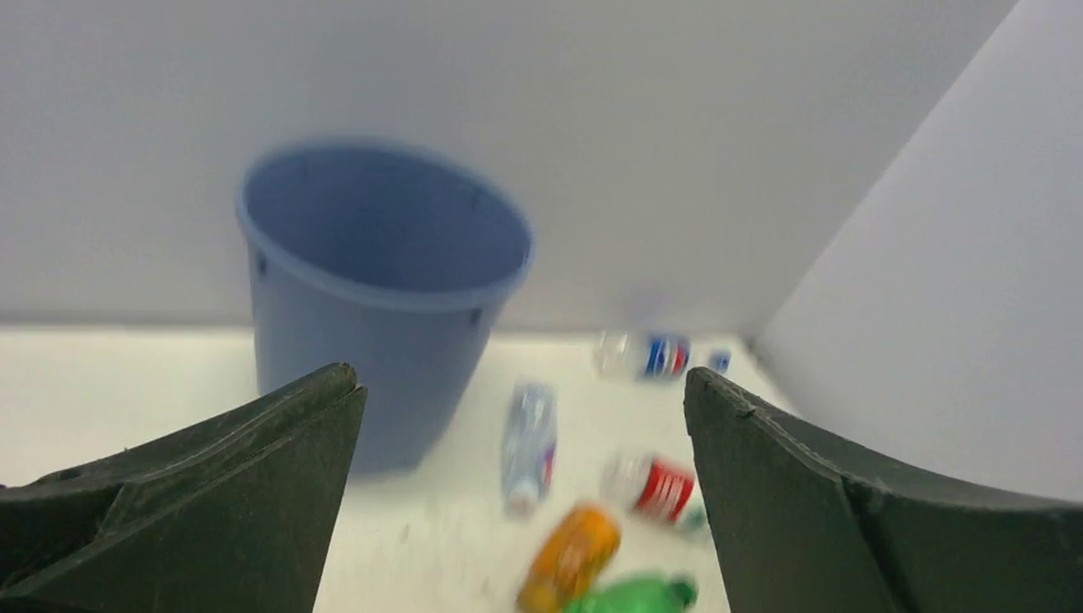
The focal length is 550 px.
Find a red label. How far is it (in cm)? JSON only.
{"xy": [671, 482], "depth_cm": 61.5}
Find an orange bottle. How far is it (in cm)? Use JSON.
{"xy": [576, 552], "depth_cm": 51.7}
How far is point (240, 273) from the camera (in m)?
0.61
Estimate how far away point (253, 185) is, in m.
0.43
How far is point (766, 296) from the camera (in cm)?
95.8
